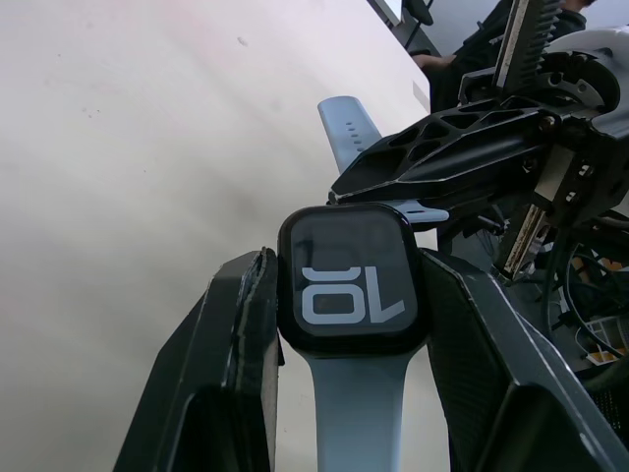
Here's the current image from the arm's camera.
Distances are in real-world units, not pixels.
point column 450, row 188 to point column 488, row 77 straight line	7.3 cm
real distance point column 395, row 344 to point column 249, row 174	15.7 cm
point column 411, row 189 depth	10.5 cm
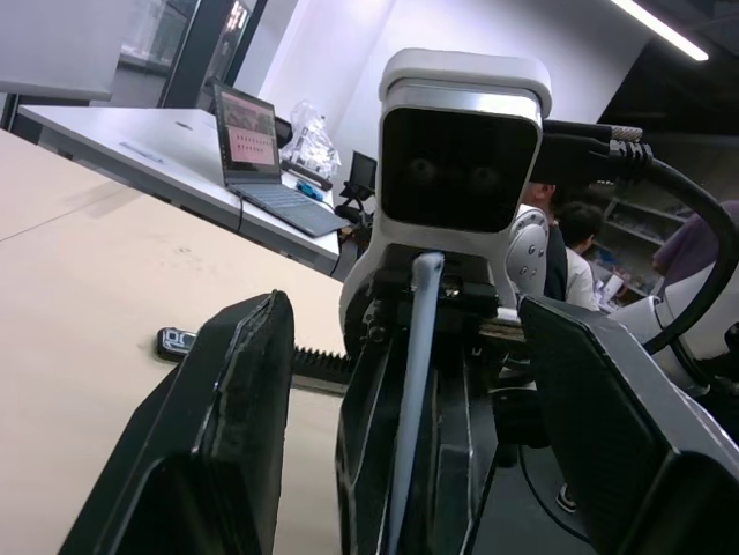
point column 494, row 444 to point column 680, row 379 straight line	20.8 cm
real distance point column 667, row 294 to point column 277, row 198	89.3 cm
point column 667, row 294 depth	27.2 cm
